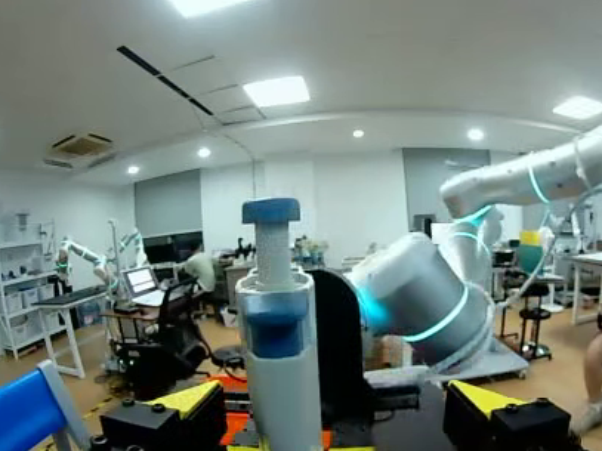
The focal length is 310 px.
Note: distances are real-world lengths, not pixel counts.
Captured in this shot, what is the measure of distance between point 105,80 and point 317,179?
3.825 meters

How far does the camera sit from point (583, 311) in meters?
2.674

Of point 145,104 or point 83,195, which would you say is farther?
point 83,195

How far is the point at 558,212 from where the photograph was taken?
4.564 metres

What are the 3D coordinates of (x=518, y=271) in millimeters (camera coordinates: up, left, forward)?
(-324, -1779, 2117)

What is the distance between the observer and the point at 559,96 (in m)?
2.537

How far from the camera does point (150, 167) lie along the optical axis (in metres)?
5.039

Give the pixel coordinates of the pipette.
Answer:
(281, 389)

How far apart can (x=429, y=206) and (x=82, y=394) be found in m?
5.600

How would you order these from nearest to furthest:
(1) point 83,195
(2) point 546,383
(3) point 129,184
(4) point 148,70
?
(2) point 546,383
(4) point 148,70
(1) point 83,195
(3) point 129,184

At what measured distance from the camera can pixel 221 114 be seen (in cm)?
360.9

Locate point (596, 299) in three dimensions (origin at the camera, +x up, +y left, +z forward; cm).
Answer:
(-84.8, -406.7, 280.3)

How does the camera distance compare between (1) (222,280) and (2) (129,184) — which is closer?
(1) (222,280)

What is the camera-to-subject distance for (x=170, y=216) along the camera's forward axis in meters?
5.677

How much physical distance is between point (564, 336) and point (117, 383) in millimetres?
4338

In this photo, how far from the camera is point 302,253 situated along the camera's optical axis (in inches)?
162.58

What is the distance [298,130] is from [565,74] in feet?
11.122

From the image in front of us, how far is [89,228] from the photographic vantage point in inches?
185.62
